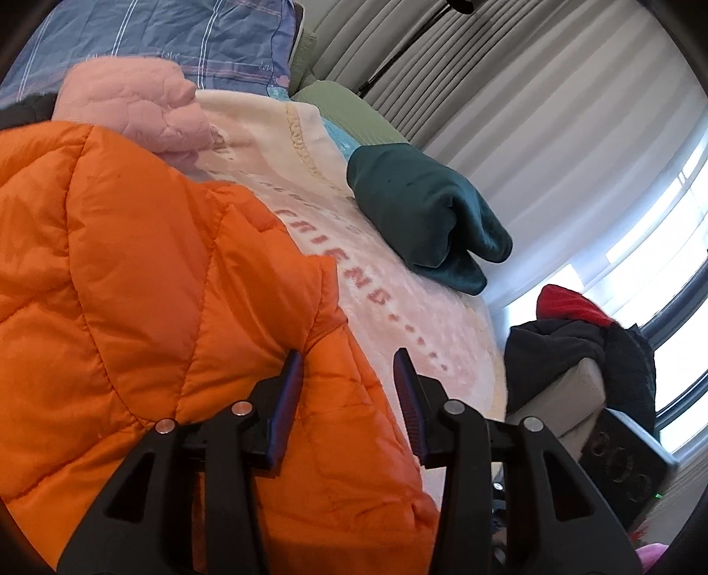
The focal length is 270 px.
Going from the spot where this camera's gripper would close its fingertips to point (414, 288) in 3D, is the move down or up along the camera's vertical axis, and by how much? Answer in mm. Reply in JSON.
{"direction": "up", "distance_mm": 36}

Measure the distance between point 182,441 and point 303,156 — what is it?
651 mm

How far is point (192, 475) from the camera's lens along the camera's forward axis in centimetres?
6.1

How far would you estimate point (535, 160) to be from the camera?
2.508 feet

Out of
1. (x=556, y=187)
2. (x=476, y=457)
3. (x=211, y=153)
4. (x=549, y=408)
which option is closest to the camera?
(x=476, y=457)

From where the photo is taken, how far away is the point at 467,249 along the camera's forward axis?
1.352ft

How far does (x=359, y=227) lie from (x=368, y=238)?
1.32 inches

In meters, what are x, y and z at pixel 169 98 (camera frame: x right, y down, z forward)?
(-0.211, -0.223, 0.208)

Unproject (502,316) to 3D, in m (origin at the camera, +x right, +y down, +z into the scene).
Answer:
(0.574, 0.101, 0.923)

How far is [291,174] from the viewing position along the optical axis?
53.5 centimetres

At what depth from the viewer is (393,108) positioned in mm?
928

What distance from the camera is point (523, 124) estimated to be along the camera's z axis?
73.0cm

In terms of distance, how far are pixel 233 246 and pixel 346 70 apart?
130.3 centimetres

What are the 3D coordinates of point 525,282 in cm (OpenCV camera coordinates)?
(67.2, -2.7, 90.0)

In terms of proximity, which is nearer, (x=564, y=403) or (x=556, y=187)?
(x=564, y=403)

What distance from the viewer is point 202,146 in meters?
0.267

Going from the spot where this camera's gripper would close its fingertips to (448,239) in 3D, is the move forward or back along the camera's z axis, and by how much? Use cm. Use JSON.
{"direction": "forward", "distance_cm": 20.8}

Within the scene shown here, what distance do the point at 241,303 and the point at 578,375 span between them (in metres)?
0.657

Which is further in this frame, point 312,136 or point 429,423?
point 312,136

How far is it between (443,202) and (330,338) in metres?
0.259

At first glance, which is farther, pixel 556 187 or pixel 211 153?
pixel 556 187

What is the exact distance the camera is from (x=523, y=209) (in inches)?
33.79

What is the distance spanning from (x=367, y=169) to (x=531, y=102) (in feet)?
2.749

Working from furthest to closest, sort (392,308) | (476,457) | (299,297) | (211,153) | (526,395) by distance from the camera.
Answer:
1. (526,395)
2. (211,153)
3. (392,308)
4. (299,297)
5. (476,457)

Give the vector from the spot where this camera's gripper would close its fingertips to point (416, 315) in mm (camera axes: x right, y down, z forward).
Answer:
(76, -5, 177)

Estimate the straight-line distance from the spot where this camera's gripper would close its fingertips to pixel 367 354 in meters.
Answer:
0.111

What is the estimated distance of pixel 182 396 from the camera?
9.0 cm
